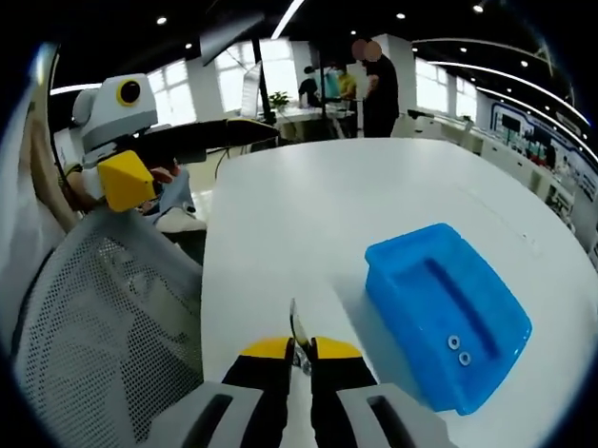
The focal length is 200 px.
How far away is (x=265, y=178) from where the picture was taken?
18.17 inches

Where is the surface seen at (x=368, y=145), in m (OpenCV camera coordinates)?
(0.249, -0.288, 0.656)

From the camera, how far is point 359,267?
0.727 feet

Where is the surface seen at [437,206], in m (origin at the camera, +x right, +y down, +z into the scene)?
(0.259, -0.037, 0.313)

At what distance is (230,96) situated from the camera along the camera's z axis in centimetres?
331.2

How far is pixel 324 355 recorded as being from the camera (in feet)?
0.255

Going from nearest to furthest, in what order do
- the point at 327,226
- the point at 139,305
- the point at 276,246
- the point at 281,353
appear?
the point at 281,353, the point at 139,305, the point at 276,246, the point at 327,226

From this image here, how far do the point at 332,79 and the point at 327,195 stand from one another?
162.5cm

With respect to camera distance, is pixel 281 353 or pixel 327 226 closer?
pixel 281 353

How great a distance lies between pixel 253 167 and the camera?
0.533 meters

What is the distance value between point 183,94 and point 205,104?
22.26 inches

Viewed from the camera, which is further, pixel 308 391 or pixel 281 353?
pixel 308 391

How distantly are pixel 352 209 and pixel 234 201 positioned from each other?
0.734ft

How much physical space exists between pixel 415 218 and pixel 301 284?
0.714ft

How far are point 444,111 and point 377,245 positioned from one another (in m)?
6.250

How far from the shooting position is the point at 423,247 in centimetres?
19.5

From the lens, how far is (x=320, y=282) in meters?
0.210

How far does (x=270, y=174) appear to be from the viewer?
47.5cm

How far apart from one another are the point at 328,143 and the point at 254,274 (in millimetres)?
606

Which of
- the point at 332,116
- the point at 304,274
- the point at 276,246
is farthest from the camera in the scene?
the point at 332,116

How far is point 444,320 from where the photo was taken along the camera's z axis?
14.6 cm

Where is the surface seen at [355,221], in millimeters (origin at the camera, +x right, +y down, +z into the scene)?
(85, -5, 294)

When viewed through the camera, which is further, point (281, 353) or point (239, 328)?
point (239, 328)
